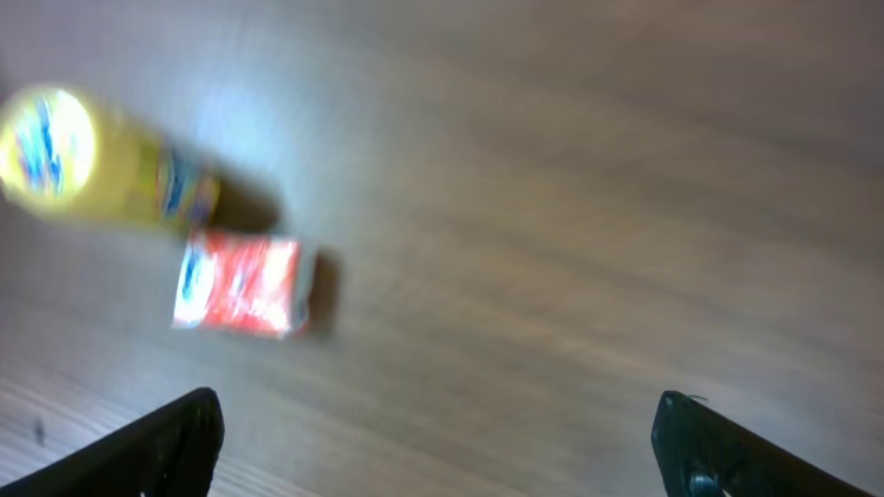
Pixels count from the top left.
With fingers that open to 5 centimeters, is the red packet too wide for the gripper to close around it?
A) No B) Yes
B

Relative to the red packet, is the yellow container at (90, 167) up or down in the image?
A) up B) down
A

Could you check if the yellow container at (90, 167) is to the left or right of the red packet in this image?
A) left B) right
A

